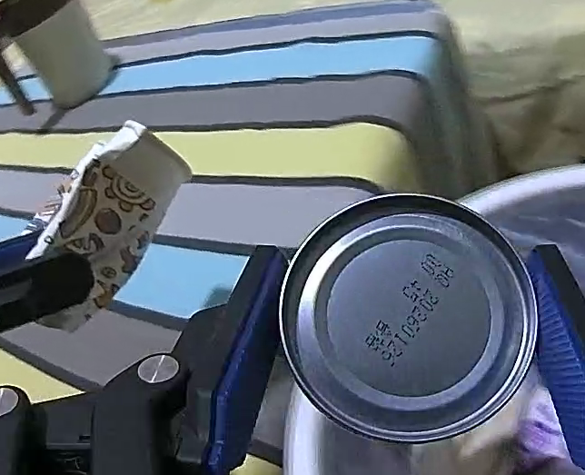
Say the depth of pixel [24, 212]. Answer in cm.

43 cm

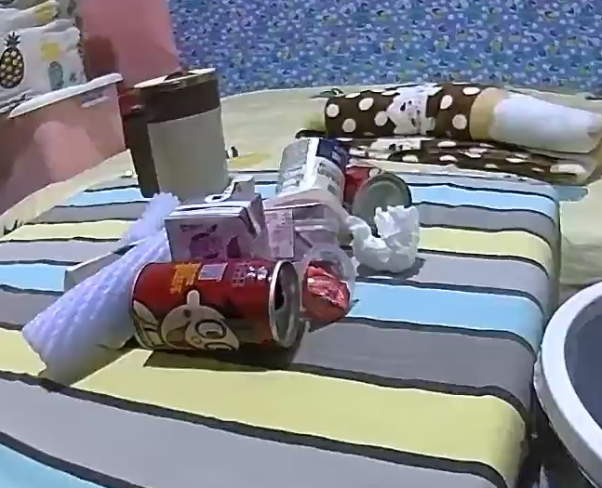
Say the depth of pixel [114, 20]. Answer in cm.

178 cm

